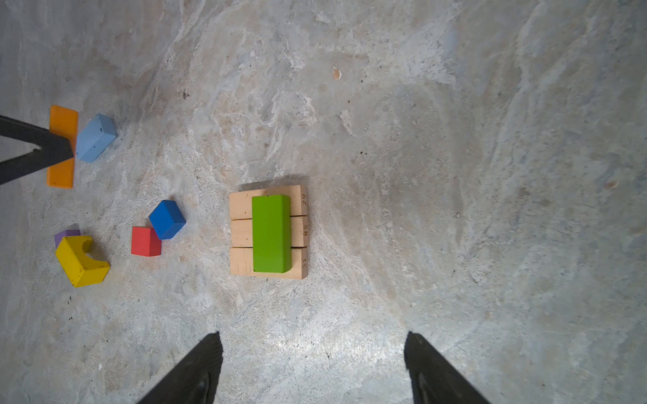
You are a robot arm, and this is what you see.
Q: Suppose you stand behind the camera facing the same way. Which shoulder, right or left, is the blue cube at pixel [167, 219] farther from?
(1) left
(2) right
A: 2
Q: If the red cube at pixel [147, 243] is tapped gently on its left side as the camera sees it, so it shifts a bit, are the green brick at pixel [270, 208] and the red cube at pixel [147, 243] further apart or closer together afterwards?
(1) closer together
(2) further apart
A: 1
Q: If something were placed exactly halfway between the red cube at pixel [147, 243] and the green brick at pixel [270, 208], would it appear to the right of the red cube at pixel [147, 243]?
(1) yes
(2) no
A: 1
